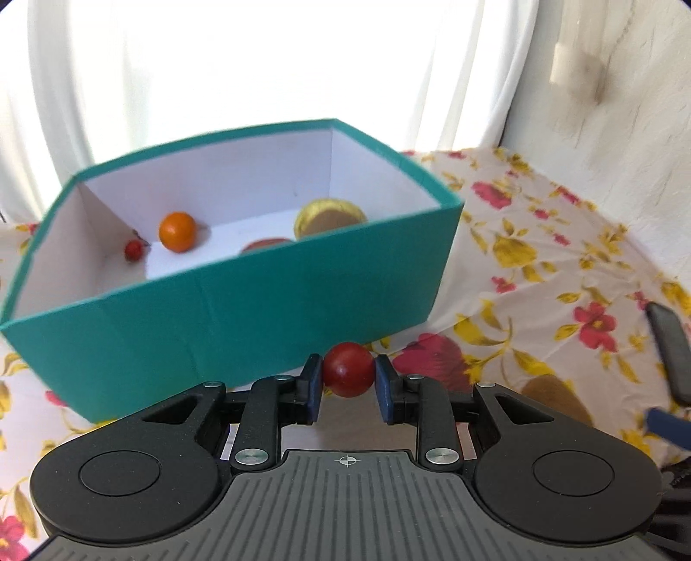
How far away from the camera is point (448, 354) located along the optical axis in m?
0.24

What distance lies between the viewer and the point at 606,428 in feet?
0.59

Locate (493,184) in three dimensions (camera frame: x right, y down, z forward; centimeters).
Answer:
(24.8, -16.7, 48.5)

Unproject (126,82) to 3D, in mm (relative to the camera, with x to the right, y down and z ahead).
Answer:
(-275, -253, 273)

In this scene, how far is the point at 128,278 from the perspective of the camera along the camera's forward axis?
27.1 centimetres

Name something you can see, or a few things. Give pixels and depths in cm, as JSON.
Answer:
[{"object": "orange fruit", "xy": [177, 231], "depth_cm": 28.5}, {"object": "teal box", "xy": [242, 311], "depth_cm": 15.8}, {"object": "small dark red fruit", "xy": [348, 375], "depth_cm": 12.5}]

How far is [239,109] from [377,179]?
261 mm

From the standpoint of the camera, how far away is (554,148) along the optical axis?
1.669 feet

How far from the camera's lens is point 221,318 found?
0.508ft

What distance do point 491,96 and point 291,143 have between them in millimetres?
473

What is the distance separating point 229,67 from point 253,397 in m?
0.43

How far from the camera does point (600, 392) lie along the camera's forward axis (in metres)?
0.21

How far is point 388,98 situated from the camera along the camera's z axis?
0.46m

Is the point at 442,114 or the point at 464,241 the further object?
the point at 442,114

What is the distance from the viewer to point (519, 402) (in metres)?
0.08

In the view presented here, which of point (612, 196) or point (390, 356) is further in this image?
point (612, 196)

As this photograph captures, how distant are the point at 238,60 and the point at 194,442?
0.45 metres

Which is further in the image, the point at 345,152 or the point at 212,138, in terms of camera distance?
the point at 345,152
